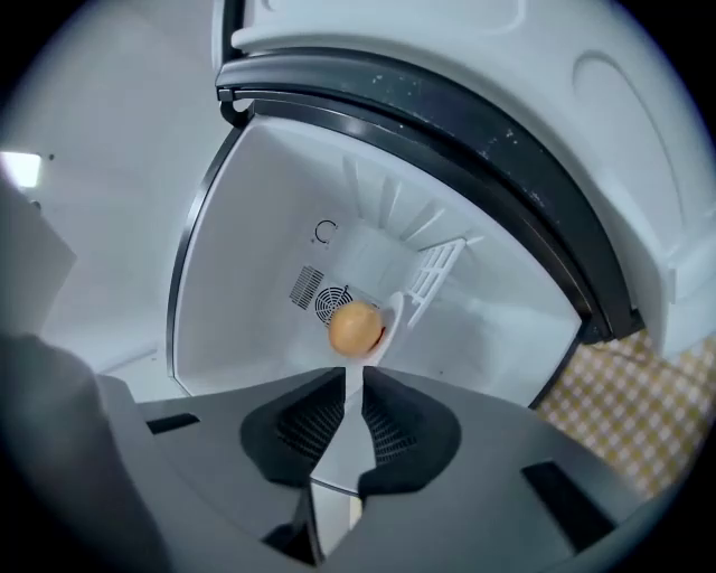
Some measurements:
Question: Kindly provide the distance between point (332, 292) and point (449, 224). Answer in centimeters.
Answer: 24.8 cm

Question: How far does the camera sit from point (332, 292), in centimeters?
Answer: 33.5 cm

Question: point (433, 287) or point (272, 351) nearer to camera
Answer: point (433, 287)

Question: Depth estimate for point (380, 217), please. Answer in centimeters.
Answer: 23.5 cm

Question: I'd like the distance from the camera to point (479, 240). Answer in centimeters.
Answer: 12.7 cm

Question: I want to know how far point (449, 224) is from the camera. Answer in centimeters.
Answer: 13.8 cm

